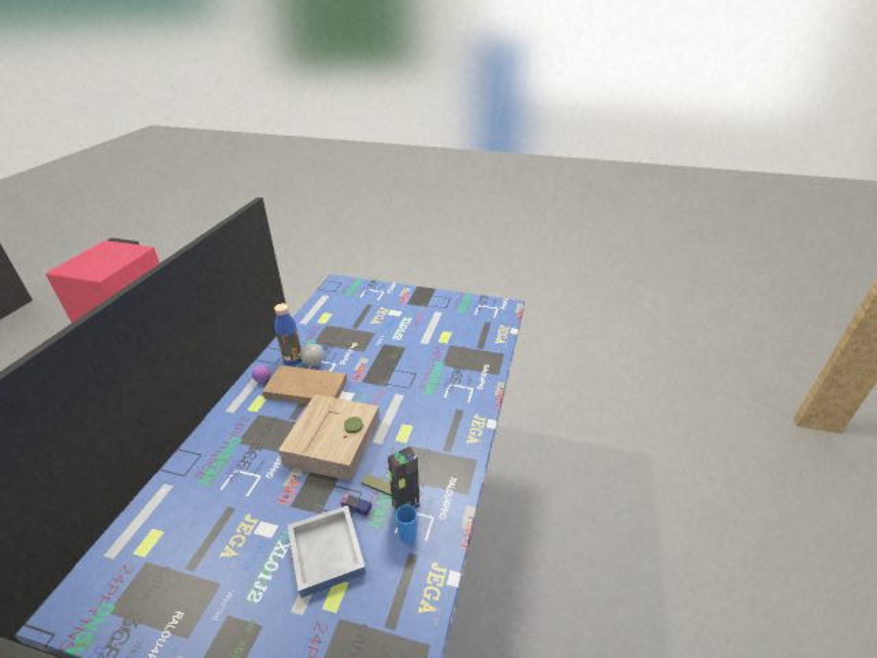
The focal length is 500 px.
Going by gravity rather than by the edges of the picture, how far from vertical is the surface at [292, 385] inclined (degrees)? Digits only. 90
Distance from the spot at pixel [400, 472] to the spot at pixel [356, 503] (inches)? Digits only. 5
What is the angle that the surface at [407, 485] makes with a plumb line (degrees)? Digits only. 0
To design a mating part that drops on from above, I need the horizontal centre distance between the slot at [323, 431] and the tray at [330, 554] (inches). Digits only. 9
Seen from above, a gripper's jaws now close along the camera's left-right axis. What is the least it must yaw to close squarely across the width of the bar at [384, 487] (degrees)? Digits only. 65
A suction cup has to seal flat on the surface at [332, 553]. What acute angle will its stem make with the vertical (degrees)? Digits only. 0
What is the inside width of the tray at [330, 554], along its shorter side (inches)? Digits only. 4
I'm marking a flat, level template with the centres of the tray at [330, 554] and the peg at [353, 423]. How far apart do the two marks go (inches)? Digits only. 10
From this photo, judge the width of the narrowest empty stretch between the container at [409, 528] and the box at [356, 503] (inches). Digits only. 3
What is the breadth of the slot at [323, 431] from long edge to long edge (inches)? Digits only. 1
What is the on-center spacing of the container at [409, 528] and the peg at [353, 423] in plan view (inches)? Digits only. 10
